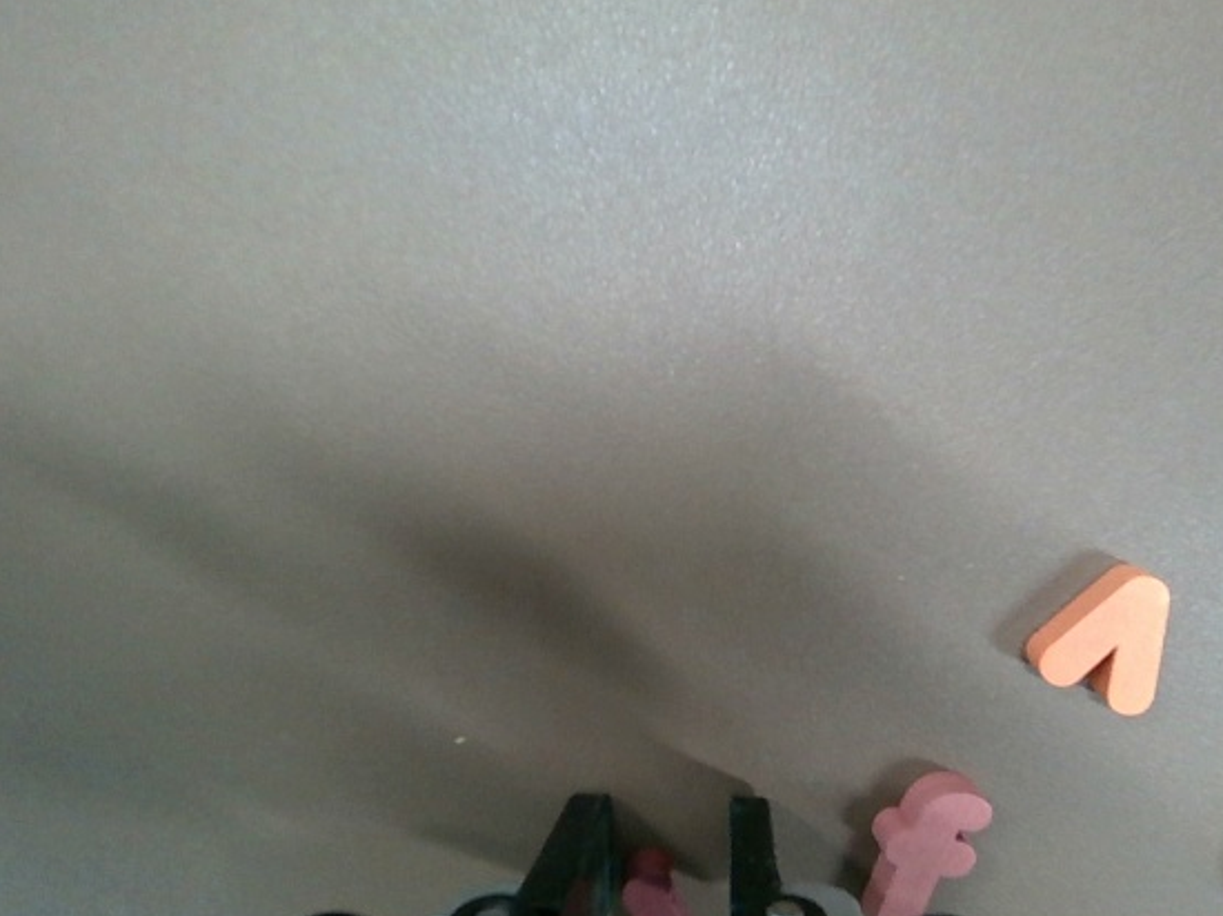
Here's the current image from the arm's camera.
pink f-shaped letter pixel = (921, 848)
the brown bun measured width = Not visible.
